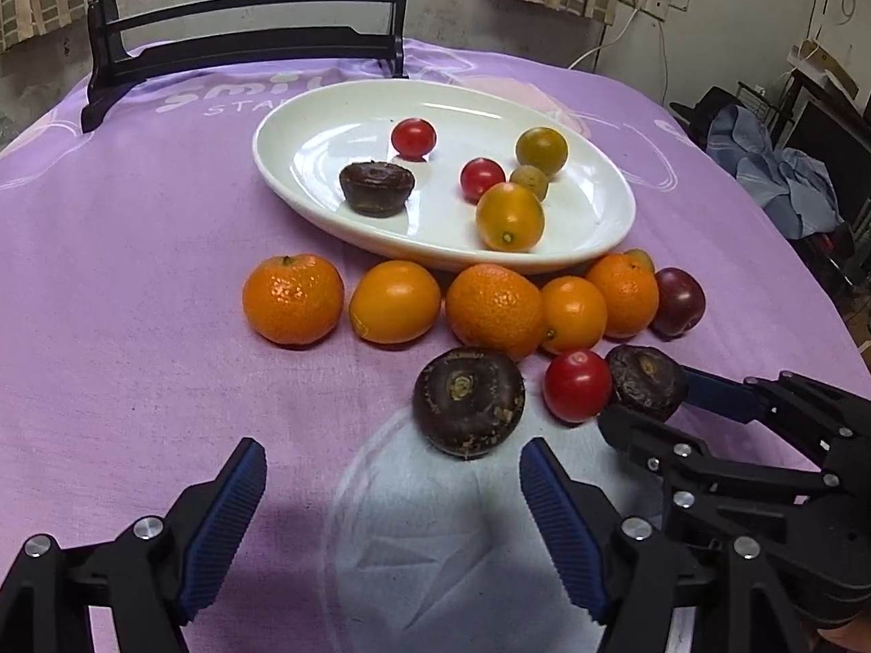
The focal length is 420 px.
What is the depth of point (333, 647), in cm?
10.8
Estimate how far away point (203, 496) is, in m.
0.09
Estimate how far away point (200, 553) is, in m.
0.07
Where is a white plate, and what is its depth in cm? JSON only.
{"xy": [331, 127], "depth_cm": 29.0}
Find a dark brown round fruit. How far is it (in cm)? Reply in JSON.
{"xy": [471, 393], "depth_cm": 14.8}
